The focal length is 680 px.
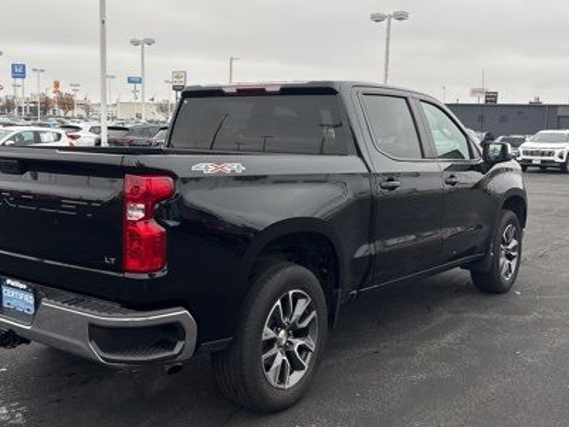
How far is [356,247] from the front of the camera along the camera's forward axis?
4.55 metres

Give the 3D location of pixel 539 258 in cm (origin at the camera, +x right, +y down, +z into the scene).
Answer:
(332, 59, 904)

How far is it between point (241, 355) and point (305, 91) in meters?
2.02

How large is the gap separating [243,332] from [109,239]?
3.07 feet

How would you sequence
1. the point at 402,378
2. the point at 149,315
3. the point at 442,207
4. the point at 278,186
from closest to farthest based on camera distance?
the point at 149,315
the point at 278,186
the point at 402,378
the point at 442,207

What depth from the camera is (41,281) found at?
3.57 m

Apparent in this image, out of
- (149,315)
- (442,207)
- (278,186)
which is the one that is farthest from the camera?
(442,207)

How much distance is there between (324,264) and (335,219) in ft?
1.18

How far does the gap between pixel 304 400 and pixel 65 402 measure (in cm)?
146

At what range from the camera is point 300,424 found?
3.90m

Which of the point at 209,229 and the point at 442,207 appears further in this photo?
the point at 442,207

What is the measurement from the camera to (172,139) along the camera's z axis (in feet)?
18.0

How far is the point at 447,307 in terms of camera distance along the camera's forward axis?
21.2 feet

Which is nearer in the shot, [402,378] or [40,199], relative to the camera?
[40,199]

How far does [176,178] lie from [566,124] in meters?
82.1

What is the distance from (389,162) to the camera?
16.1ft

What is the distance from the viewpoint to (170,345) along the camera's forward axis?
3335 mm

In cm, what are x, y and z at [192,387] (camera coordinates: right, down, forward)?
(-60, 113, 437)

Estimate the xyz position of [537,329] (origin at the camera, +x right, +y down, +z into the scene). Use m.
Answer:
(2.12, 0.98, 5.84)

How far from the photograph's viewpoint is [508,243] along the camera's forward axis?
23.2 feet

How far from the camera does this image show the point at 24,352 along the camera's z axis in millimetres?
4918

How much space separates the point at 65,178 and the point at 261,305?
126 cm

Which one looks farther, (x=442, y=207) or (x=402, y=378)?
(x=442, y=207)
